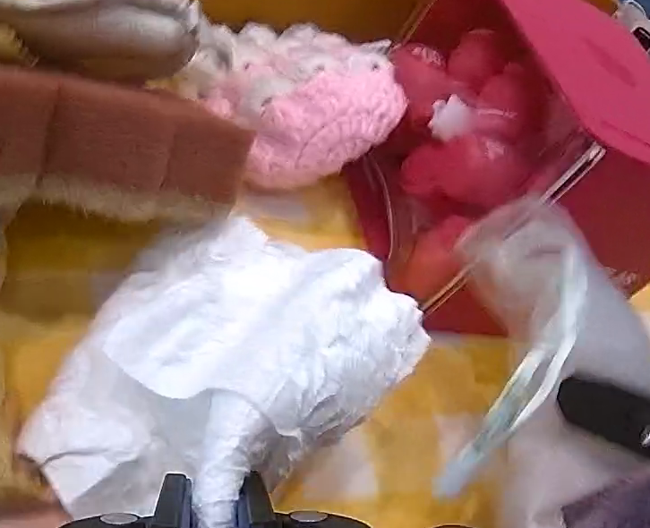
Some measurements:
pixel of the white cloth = (244, 324)
